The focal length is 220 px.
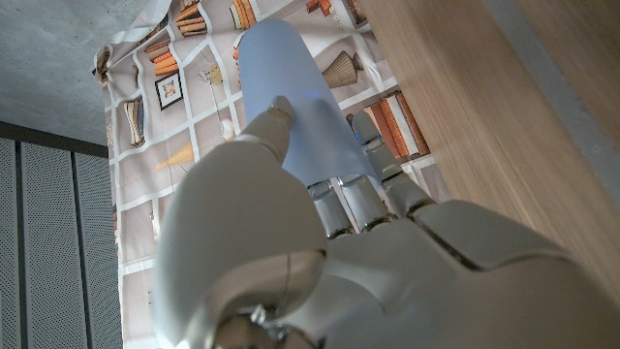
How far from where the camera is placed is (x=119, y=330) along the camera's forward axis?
44.55 inches

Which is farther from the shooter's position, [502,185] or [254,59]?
[502,185]

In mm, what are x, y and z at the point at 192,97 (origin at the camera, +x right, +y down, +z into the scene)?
(-331, -223, 634)

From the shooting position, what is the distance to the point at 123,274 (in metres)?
0.596

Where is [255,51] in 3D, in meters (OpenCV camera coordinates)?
(-0.039, -0.092, 0.168)

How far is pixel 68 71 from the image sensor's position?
0.900 meters

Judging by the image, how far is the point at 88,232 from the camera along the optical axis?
115.4 centimetres

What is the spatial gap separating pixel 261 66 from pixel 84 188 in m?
1.594

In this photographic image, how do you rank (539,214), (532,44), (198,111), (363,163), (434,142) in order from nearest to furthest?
1. (363,163)
2. (532,44)
3. (539,214)
4. (434,142)
5. (198,111)

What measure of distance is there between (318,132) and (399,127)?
369 millimetres

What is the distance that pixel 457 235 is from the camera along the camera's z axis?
6.5 cm

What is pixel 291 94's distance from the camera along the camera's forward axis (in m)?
0.139

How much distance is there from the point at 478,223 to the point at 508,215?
261 millimetres

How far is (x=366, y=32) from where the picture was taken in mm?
488

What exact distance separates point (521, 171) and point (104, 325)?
1.649 metres

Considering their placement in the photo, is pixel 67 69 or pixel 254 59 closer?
pixel 254 59

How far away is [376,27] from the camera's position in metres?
0.437

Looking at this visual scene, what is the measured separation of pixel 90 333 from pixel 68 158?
84.1 centimetres

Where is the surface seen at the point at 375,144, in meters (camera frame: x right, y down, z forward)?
(0.043, -0.020, 0.133)

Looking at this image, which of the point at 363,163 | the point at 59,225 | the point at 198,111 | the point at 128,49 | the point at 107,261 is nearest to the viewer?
the point at 363,163

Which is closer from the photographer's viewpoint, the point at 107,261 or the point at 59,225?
the point at 59,225

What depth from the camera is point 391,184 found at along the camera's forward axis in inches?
4.57

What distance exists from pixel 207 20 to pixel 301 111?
0.729 meters
